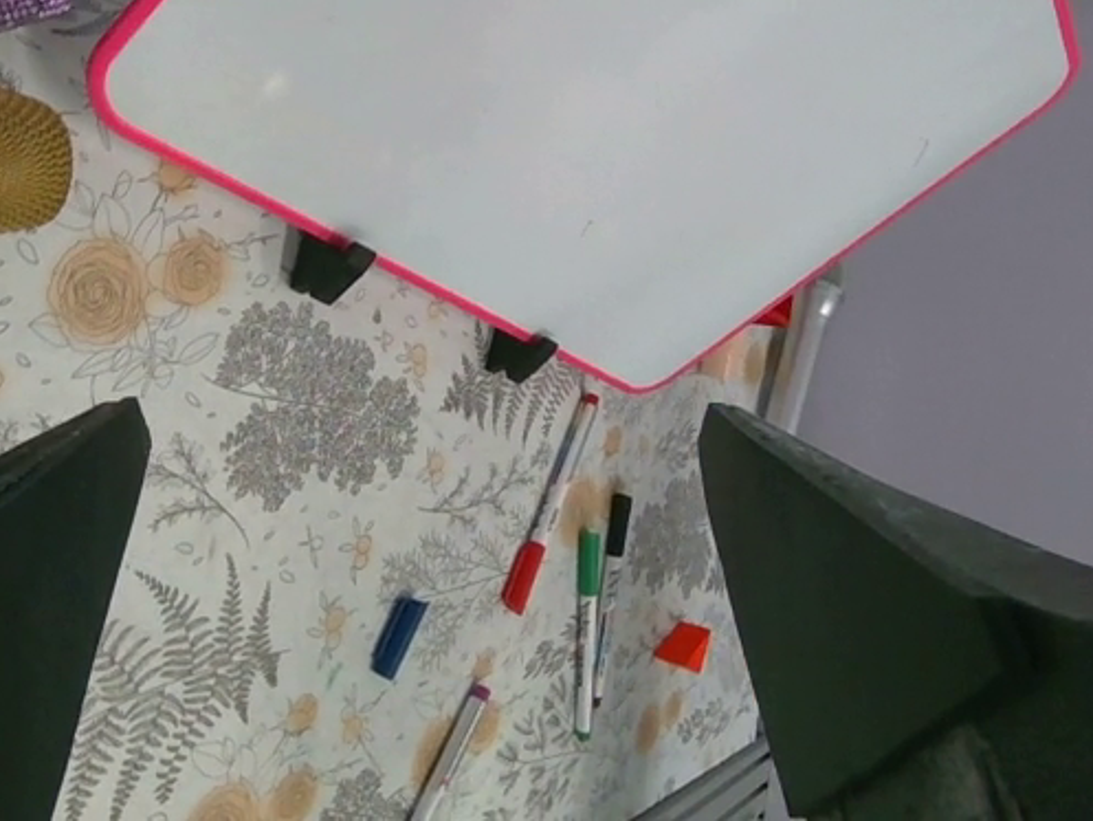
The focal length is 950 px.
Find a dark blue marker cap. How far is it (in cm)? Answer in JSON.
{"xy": [410, 610], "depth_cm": 47.5}
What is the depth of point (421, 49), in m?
0.337
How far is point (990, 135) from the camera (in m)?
0.503
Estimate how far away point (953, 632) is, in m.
0.075
